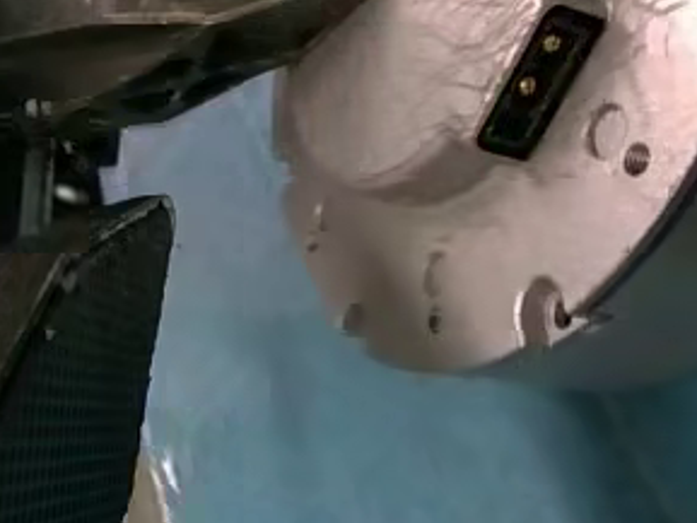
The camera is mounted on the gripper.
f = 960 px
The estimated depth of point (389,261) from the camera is 117 mm.
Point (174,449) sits 230 mm from the camera.
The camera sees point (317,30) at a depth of 117 mm.
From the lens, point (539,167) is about 96 mm away.
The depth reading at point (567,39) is 89 mm.
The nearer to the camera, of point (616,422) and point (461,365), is point (461,365).
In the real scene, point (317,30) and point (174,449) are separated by 140 mm, point to point.
